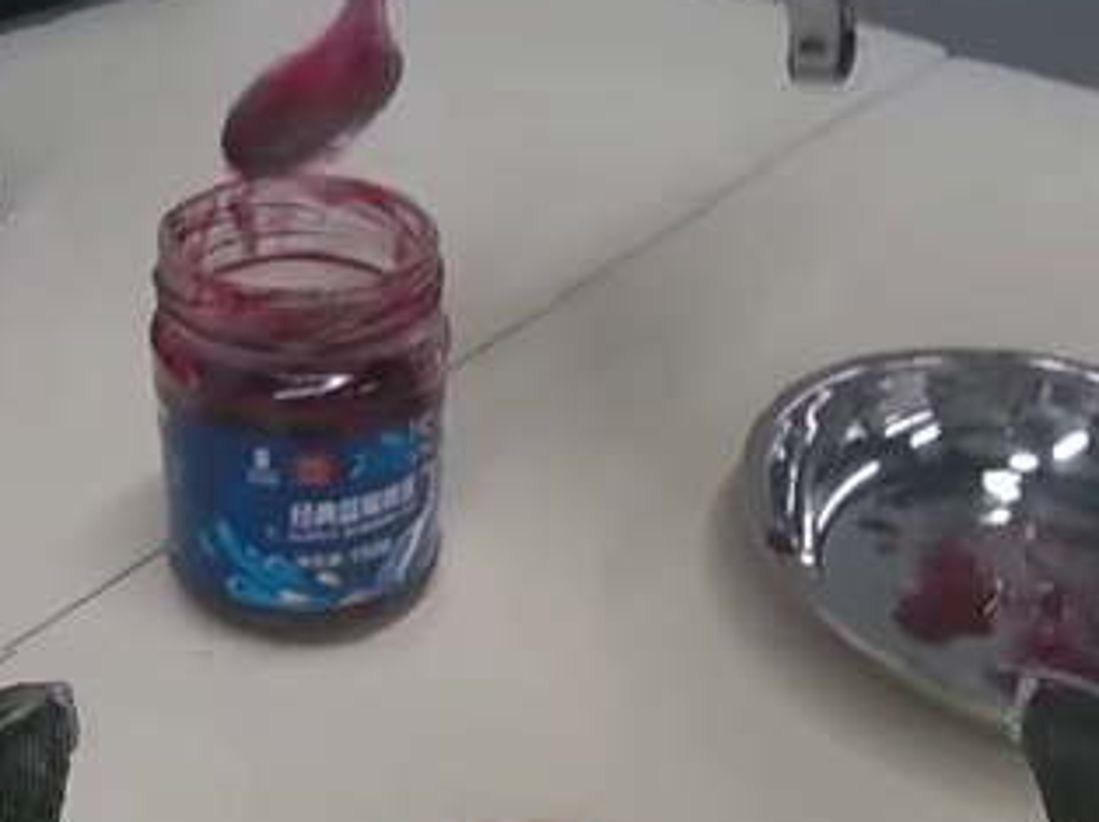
Checking the bowl against the jam jar near x=302, y=334, the farther from the camera turns out to be the bowl.
Side to side, the width of the jam jar near x=302, y=334 is about 5 cm.
The true length of the jam jar near x=302, y=334, not its pixel size, is 9 cm.
